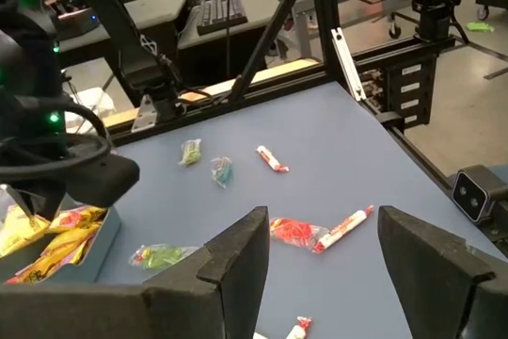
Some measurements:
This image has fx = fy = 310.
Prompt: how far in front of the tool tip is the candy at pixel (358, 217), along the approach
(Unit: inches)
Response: 8.5 inches

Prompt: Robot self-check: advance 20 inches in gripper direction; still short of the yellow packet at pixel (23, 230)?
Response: No

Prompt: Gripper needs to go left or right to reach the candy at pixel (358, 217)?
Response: Right

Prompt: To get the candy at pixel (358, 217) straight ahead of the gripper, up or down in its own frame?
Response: Down

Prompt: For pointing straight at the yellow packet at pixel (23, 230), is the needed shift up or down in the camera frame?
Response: Down

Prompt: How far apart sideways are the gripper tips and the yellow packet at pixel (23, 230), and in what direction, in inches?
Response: 13.2 inches to the left

